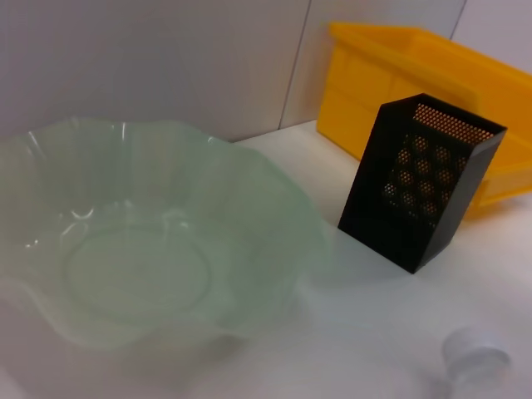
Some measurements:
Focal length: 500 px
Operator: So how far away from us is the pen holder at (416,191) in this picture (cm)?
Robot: 36.5 cm
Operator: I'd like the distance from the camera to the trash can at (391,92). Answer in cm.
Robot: 47.5 cm
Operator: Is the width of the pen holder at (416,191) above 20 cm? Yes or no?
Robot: no
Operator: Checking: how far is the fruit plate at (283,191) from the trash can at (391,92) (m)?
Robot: 0.188 m
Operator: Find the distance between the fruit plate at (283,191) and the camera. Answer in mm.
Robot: 352 mm
